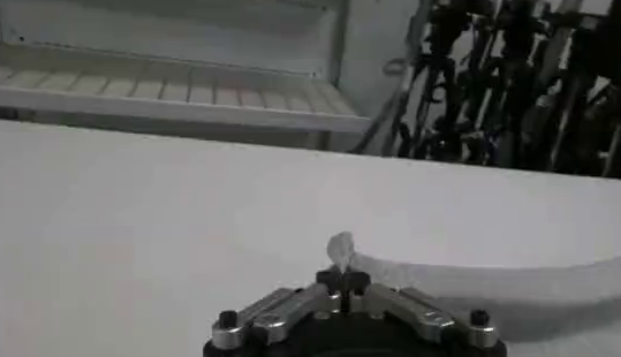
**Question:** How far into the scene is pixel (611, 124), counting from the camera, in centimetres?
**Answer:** Looks like 133.3 centimetres.

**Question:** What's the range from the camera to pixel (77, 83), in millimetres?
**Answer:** It's roughly 814 millimetres from the lens.

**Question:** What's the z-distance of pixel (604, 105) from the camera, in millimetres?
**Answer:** About 1318 millimetres.

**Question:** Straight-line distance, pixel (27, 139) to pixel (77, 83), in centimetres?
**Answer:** 44.7 centimetres

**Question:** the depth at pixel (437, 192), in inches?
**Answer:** About 19.2 inches.

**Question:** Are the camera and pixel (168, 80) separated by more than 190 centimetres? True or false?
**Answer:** False

